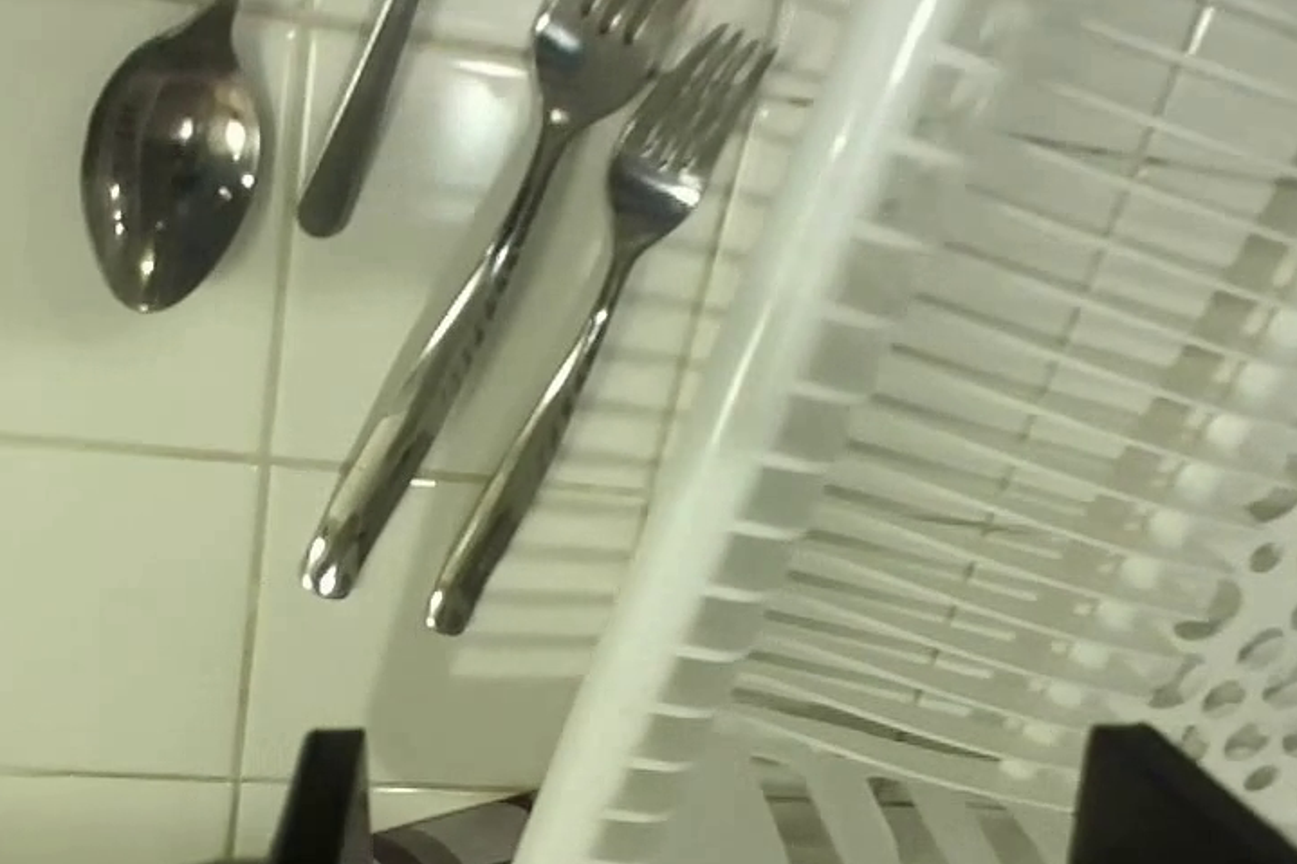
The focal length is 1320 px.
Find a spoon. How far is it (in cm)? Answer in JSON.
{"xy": [174, 148], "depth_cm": 29.0}
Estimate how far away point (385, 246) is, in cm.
33.5
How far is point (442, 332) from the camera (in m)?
0.345
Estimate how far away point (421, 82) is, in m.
0.315
